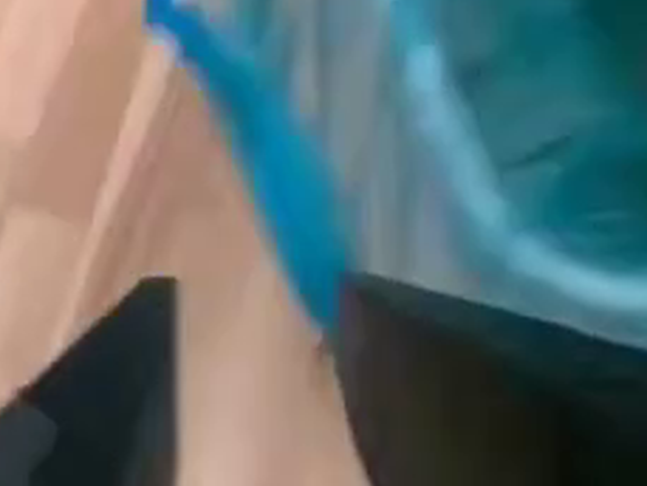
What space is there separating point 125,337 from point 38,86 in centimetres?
43.7

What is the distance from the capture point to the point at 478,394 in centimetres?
7.8

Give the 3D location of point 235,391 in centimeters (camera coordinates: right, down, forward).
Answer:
(-4.3, 6.9, 43.6)

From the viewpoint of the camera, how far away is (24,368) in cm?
43.9

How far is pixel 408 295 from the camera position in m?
0.101

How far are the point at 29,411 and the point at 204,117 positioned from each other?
0.421 meters

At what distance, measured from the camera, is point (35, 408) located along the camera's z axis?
0.231ft

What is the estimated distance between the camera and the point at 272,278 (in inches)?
17.84

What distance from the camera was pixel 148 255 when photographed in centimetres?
45.7

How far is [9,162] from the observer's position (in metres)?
0.474

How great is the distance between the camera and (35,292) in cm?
45.1

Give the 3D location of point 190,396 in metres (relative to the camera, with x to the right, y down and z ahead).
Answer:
(-0.064, 0.072, 0.435)

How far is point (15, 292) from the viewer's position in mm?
451

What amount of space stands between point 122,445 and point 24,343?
40.2 centimetres

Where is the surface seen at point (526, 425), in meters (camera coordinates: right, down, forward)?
(0.014, 0.013, 0.073)
